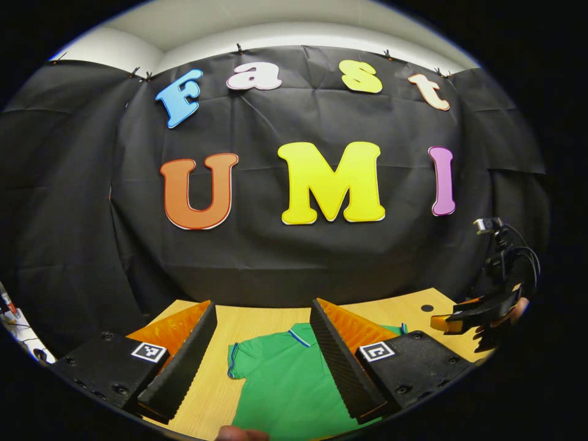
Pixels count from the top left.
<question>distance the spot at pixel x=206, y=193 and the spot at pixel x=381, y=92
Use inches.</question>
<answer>~35.0 in</answer>
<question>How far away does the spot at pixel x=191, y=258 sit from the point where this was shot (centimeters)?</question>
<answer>~61.8 cm</answer>
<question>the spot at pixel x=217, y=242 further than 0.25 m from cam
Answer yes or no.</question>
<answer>Yes</answer>
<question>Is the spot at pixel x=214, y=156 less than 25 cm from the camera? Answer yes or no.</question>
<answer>No</answer>
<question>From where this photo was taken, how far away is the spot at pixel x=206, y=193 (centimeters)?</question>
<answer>~62.8 cm</answer>
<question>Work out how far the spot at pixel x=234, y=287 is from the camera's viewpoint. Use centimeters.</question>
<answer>~63.7 cm</answer>
